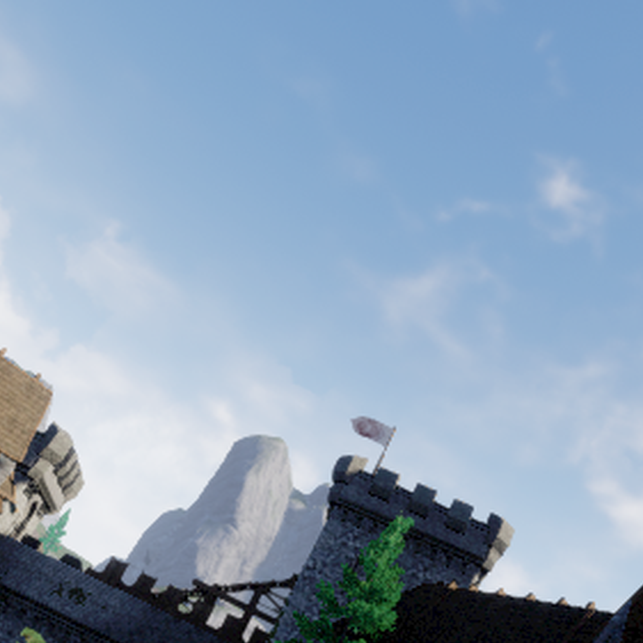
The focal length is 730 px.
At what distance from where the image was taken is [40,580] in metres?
43.8

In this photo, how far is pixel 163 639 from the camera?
139ft

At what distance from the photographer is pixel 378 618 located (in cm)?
2223

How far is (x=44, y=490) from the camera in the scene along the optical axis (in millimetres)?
48817

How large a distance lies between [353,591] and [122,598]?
24830 mm

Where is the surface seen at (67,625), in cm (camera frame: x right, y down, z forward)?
(-1473, 1815, 4257)

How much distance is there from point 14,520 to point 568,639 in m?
37.7

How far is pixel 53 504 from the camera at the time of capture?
2067 inches

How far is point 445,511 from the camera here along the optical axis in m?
44.0

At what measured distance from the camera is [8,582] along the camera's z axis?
43.6m

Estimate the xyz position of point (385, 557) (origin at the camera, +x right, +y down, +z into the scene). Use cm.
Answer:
(222, 806, 2369)

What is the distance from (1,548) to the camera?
4467 cm

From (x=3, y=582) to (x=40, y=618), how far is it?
3.11m

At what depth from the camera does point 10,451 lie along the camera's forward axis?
26106 millimetres

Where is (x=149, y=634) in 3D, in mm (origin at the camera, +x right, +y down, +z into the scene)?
(-9997, 18785, 42322)
